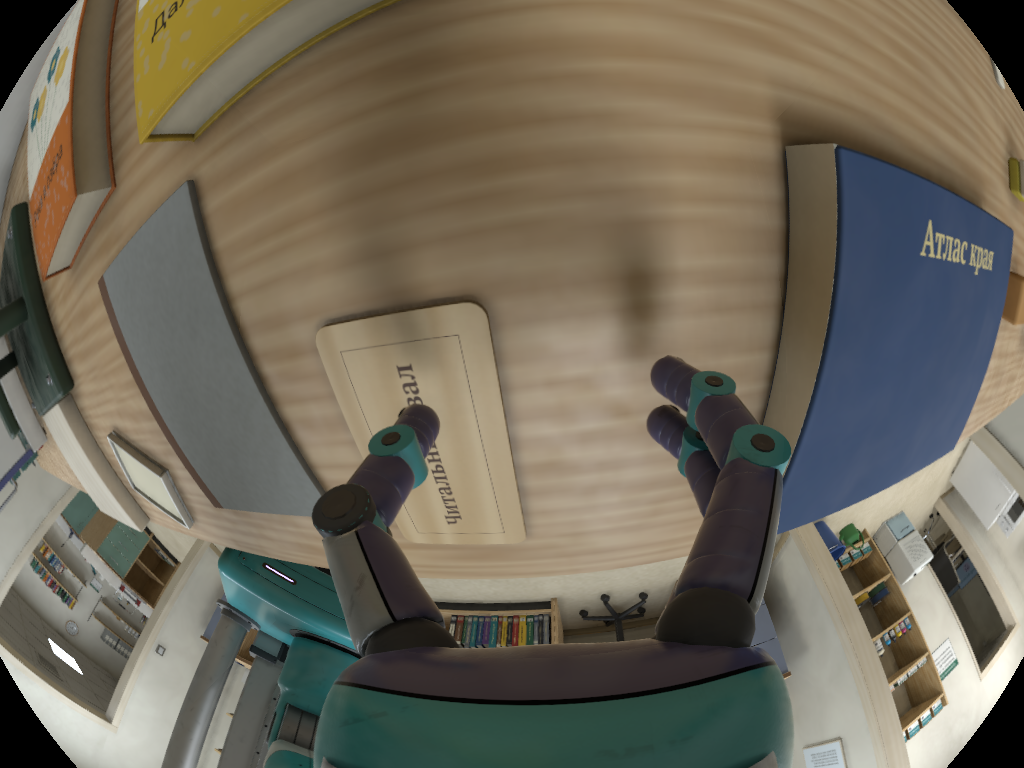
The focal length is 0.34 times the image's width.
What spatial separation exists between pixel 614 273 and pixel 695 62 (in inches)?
3.77

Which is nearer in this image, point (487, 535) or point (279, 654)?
point (487, 535)

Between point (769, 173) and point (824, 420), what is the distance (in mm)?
108

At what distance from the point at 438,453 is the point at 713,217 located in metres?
0.161

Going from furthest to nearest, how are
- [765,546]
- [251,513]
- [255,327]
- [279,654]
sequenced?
[279,654], [251,513], [255,327], [765,546]

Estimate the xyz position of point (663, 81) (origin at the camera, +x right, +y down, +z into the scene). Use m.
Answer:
(0.055, -0.110, 0.084)

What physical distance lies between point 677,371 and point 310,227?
0.148 m

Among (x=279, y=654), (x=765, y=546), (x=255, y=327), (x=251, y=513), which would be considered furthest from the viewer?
(x=279, y=654)

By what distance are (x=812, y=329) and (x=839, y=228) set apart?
1.72 inches

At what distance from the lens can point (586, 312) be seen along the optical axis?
132mm

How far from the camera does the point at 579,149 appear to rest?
0.102 m

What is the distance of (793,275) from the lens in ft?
0.358

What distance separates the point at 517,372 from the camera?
14.7 cm

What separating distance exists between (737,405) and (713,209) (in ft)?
0.269

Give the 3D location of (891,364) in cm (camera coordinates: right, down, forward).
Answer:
(17.9, -0.9, 9.4)

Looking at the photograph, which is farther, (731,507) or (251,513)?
(251,513)

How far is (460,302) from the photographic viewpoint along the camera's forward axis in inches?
5.09

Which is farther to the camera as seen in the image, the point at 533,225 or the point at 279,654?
the point at 279,654

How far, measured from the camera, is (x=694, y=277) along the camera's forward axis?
12.2 centimetres

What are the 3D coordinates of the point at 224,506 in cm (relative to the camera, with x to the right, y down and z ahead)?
(-24.8, 10.6, 21.7)

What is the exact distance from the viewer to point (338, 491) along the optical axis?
0.263 feet

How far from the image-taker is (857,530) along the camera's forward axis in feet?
5.091

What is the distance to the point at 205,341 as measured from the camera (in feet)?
0.456
